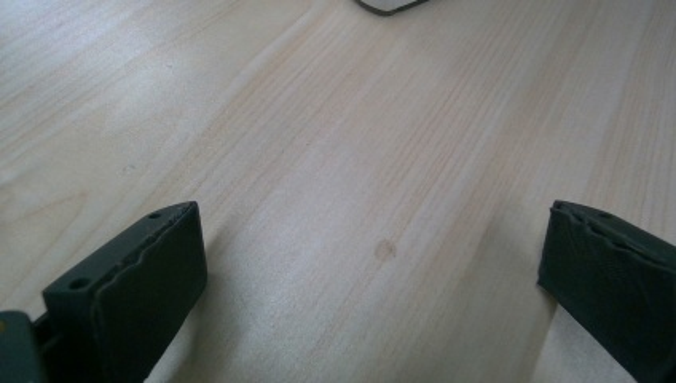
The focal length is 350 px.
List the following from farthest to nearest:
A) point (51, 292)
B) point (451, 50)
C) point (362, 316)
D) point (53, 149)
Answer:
1. point (451, 50)
2. point (53, 149)
3. point (362, 316)
4. point (51, 292)

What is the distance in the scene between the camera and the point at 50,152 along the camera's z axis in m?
0.112

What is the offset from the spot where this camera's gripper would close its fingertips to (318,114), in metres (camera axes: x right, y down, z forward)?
(-0.017, -0.033, 0.007)

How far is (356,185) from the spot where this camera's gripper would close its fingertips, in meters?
0.011

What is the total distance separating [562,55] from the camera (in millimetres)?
133

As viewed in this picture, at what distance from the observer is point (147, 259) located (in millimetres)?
64

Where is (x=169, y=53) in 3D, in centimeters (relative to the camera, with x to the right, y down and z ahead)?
(-6.5, -5.3, 13.3)

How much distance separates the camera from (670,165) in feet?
0.362

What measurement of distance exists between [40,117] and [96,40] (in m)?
0.039

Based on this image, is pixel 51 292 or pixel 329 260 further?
pixel 329 260

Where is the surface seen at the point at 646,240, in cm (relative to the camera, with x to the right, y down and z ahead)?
(5.6, 0.9, 6.2)

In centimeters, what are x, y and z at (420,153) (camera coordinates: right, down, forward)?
(2.7, -1.2, 11.2)

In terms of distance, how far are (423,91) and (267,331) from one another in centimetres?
9.4

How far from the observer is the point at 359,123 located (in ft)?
0.386

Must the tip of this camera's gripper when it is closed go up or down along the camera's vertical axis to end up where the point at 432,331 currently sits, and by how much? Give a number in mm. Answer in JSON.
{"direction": "down", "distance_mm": 29}

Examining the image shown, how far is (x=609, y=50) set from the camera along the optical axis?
5.30 inches

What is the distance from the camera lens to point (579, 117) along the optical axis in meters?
0.119

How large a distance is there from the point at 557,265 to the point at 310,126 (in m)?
0.081

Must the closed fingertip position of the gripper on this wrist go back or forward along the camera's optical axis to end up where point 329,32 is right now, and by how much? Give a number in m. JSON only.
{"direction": "forward", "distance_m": 0.026}

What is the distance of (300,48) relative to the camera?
0.135m

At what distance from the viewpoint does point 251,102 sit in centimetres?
12.2

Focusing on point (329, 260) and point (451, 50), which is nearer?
point (329, 260)

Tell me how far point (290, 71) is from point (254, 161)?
41 mm

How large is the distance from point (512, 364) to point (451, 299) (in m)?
0.020

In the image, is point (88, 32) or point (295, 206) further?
point (88, 32)

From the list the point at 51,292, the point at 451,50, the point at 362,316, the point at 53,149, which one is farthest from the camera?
the point at 451,50

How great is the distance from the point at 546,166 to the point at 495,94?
32mm
